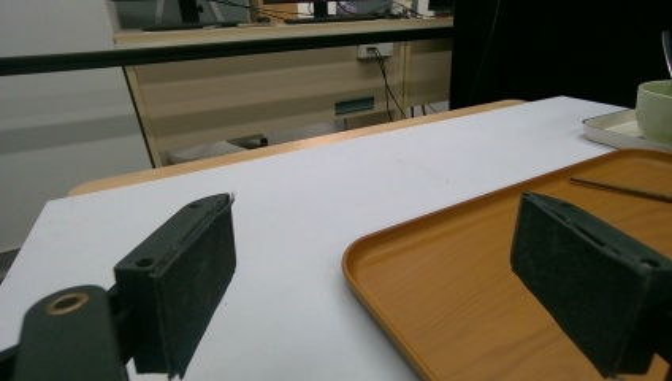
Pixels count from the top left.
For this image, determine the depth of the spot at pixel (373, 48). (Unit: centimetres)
149.8

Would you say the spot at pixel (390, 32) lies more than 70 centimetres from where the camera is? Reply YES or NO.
YES

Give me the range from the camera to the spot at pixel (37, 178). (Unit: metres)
1.110

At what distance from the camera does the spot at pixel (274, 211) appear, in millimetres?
303

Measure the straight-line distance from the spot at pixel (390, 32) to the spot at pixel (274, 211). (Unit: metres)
1.103

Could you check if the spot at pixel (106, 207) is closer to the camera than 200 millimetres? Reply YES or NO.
NO

